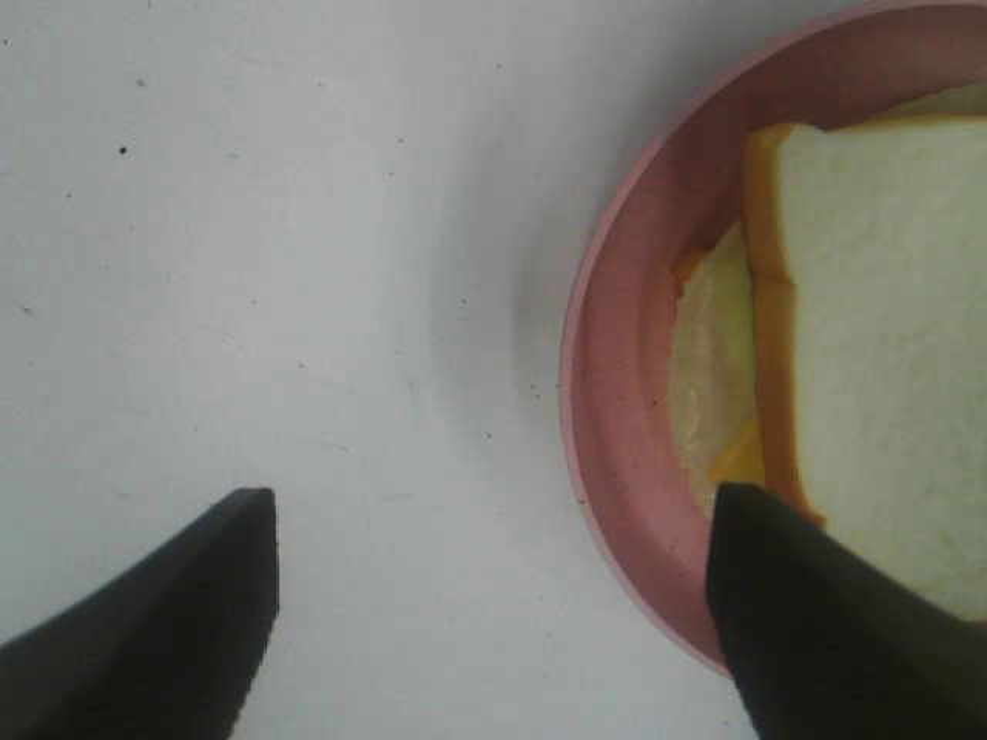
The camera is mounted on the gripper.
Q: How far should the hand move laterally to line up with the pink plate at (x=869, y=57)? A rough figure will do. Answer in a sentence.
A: Laterally, the pink plate lies away from the gripper tips by 11 cm right.
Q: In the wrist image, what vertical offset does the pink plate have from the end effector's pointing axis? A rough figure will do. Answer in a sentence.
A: From the hand camera's perspective, the pink plate is offset from the gripper centerline by 7 cm up.
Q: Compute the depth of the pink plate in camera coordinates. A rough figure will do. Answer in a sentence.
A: The distance from the camera to the pink plate is 22 cm.
